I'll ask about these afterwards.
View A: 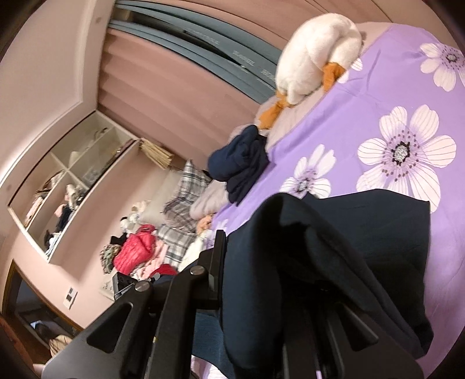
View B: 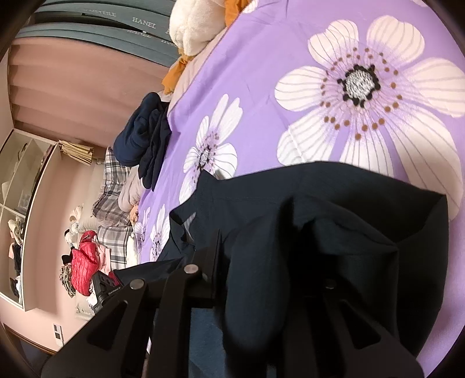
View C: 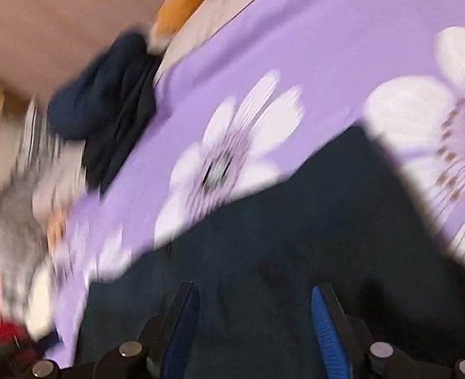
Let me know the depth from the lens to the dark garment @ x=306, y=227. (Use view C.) ~0.21 m.
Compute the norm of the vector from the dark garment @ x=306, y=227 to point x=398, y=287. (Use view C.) ~0.08 m.
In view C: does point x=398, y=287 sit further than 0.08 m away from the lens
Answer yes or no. Yes.
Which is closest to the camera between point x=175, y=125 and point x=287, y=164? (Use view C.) Point x=287, y=164.
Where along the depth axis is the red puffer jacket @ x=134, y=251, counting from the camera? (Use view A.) ~1.00 m.
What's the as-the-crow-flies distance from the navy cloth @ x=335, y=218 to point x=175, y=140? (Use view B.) ~0.54 m.
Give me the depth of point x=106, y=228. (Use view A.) ~1.37 m.
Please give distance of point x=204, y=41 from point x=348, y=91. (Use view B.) ~0.52 m.
